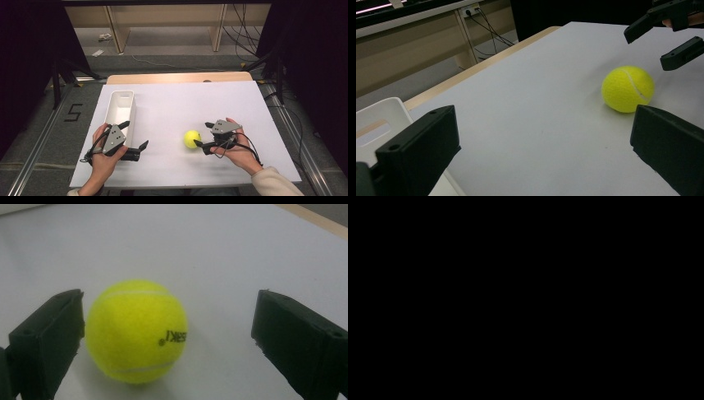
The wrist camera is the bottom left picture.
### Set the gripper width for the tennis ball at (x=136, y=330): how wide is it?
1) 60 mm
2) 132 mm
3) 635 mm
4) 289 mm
1) 60 mm

